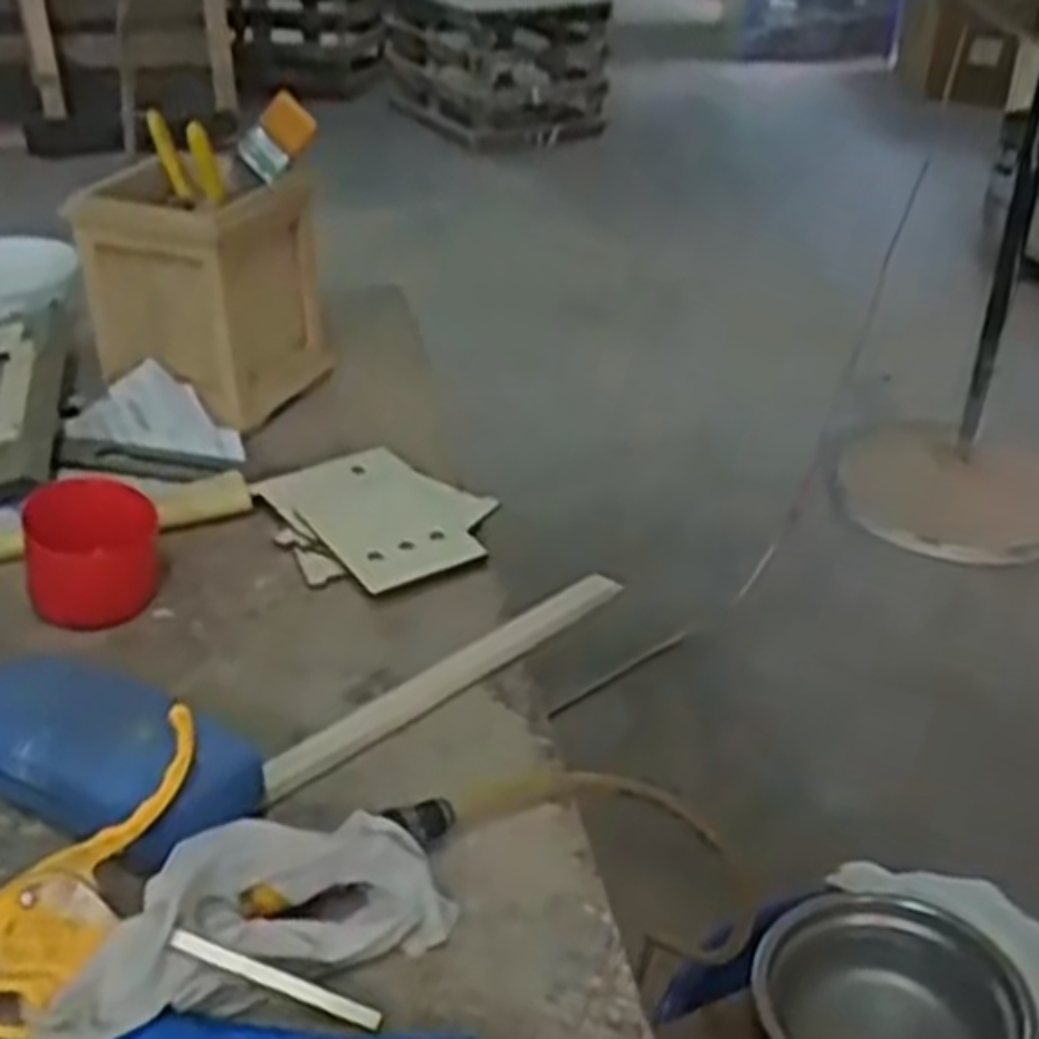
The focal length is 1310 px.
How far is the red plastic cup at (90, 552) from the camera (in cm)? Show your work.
Endpoints: (90, 476), (90, 629)
Real span ≈ 7.8 cm
Apparent span = 629 - 476 = 153 px
Distance = focal length * real span / apparent span = 1310 * 7.8 / 153 = 66.8 cm
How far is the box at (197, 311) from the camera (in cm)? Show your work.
Endpoints: (246, 190), (246, 433)
Real span ≈ 14.9 cm
Apparent span = 433 - 190 = 243 px
Distance = focal length * real span / apparent span = 1310 * 14.9 / 243 = 80.3 cm
